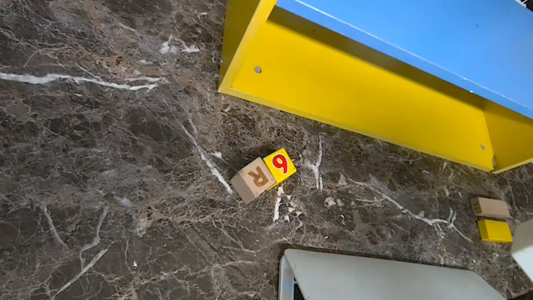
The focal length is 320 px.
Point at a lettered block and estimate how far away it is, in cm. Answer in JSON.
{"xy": [254, 179], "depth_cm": 31.3}
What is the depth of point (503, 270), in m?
0.49
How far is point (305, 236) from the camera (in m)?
0.35
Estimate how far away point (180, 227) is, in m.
0.30
